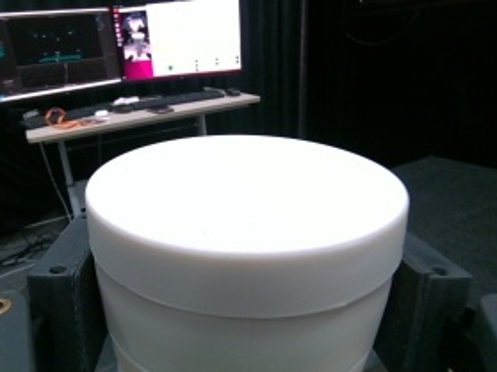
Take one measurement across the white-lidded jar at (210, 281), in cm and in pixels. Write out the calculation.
Physical size ≈ 5.2 cm
Endpoints: (98, 281), (391, 281)
Size in the image = 391 − 98 = 293 px
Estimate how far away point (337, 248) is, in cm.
5.7
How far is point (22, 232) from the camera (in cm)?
213.3
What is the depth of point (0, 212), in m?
2.026
